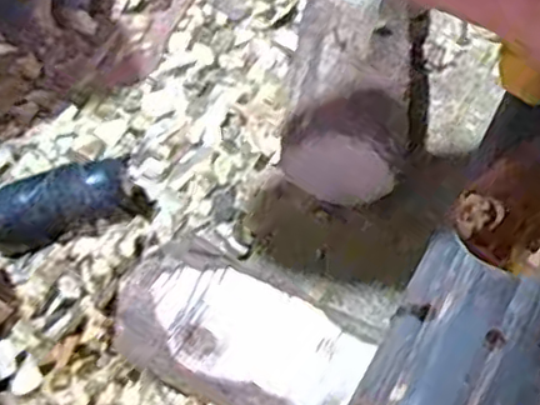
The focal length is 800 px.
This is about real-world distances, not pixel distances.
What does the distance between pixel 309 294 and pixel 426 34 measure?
0.201 meters

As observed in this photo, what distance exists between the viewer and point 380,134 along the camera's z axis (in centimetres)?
44.2

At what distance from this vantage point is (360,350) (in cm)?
38.1

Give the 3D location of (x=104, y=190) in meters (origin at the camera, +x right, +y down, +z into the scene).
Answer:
(-0.096, -0.007, 0.477)

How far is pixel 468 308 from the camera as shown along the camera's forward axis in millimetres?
321

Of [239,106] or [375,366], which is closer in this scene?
[375,366]

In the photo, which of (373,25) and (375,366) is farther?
(373,25)

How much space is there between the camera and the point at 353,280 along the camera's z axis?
46.5 centimetres

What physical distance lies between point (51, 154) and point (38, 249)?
0.068m

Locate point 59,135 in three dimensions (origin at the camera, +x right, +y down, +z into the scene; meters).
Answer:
(-0.137, -0.044, 0.532)

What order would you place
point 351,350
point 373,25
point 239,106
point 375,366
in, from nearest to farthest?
point 375,366
point 351,350
point 373,25
point 239,106

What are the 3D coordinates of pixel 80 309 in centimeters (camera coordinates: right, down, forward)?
(-10.5, 5.9, 45.9)

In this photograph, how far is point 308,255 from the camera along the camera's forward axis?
1.561 feet

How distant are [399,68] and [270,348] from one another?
7.38 inches

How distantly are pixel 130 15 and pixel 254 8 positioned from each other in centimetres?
8.9

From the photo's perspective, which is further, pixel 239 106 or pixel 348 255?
pixel 239 106

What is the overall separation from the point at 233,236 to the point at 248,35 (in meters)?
0.154

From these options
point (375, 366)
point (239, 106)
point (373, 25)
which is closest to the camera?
point (375, 366)

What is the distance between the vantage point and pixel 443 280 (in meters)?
0.337

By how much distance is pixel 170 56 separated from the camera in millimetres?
556

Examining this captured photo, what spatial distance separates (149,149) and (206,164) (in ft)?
0.133

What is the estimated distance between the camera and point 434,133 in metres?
0.503

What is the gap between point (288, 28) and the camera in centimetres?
55.3
